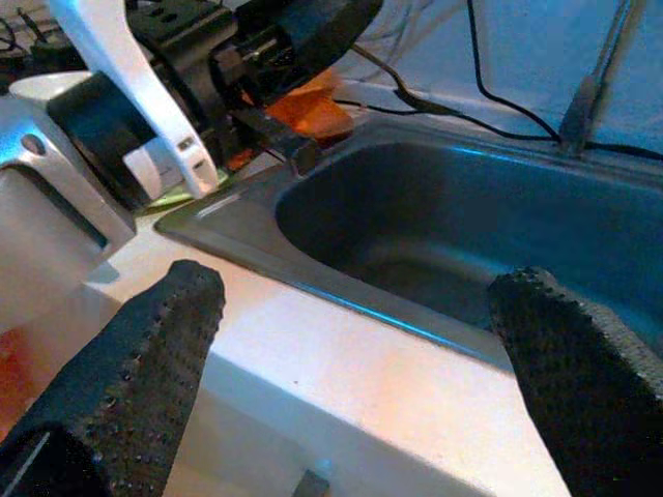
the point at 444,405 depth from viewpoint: 19.1 centimetres
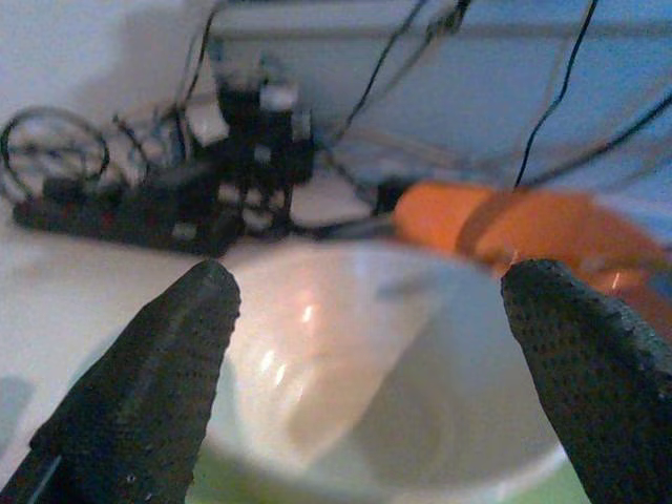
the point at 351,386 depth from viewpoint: 23.2 centimetres
